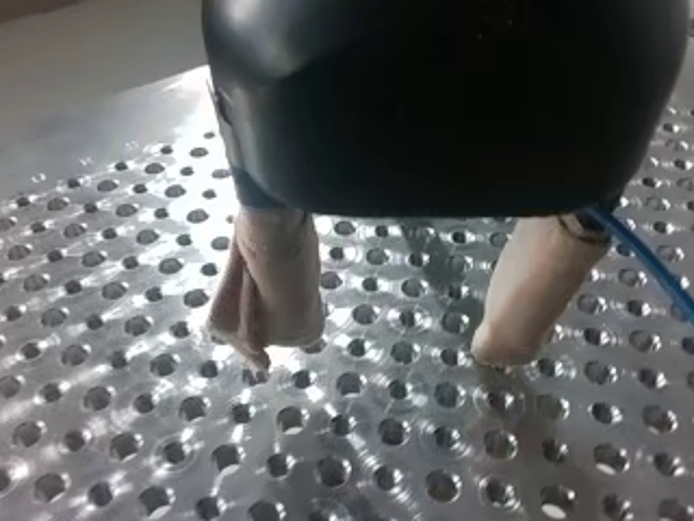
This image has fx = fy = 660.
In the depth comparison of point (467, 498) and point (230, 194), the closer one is point (467, 498).
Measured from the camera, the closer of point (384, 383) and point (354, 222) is point (384, 383).
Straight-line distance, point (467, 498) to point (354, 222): five inches.
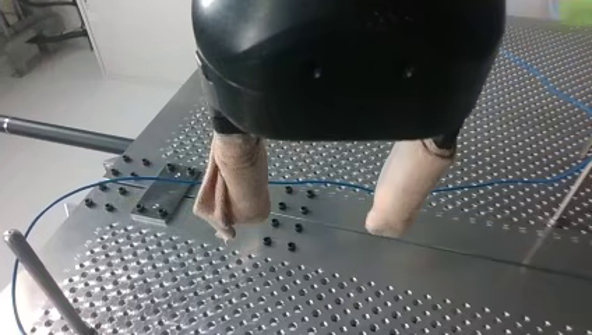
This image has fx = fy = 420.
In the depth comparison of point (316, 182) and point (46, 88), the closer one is point (316, 182).
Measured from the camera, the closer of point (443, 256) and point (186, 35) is point (443, 256).
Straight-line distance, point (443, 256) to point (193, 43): sixty-one inches.
